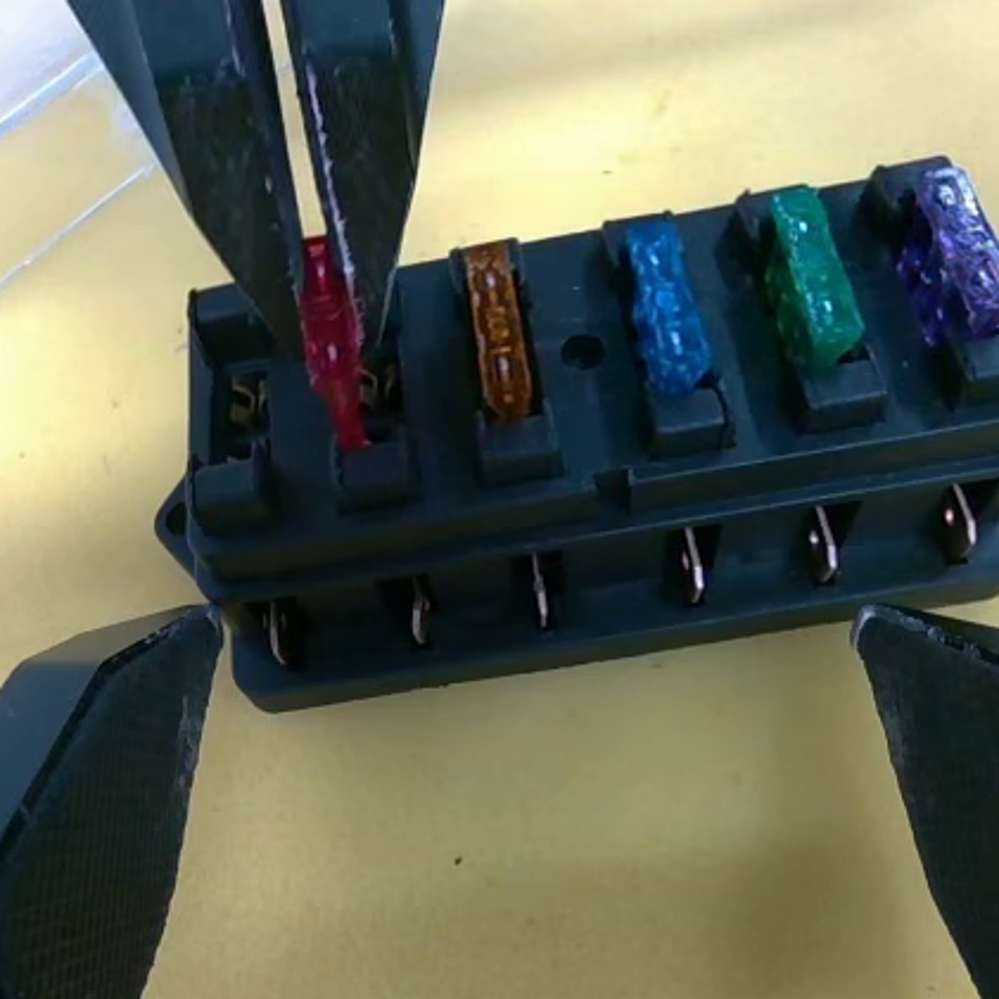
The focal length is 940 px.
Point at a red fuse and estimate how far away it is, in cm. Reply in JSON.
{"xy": [331, 352], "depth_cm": 8.7}
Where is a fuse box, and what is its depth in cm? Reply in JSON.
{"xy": [613, 508], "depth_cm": 10.8}
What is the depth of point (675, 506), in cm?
10.8
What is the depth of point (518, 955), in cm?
10.6
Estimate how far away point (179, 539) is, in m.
0.12
